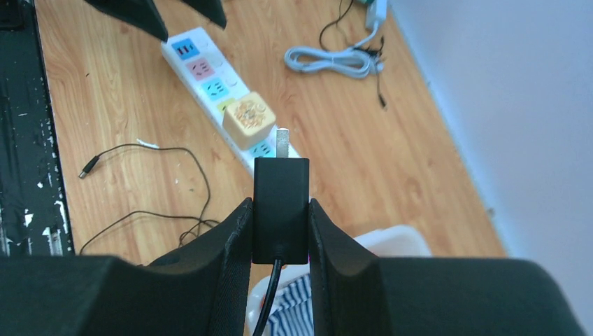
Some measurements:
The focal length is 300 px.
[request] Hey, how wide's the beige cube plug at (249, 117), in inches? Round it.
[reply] 3 in
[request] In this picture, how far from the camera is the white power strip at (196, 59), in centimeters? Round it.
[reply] 49 cm
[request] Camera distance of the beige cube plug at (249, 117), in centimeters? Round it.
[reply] 42 cm
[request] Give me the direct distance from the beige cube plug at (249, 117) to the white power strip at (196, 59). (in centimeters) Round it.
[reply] 16 cm
